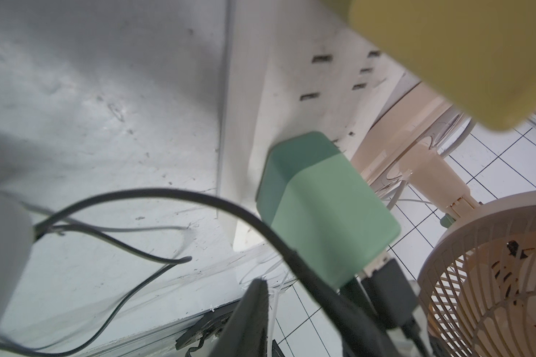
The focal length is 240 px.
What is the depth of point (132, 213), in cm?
11.1
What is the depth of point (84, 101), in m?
0.066
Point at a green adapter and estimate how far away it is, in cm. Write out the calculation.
Pixel: (317, 202)
Edges: (270, 151), (369, 262)
Size in the image = sqrt((369 - 270)**2 + (262 - 151)**2) = 149 px
Real size ~ 5.5 cm
Depth = focal length * real size / size in the image = 240 * 5.5 / 149 = 8.9 cm
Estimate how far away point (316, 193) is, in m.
0.095
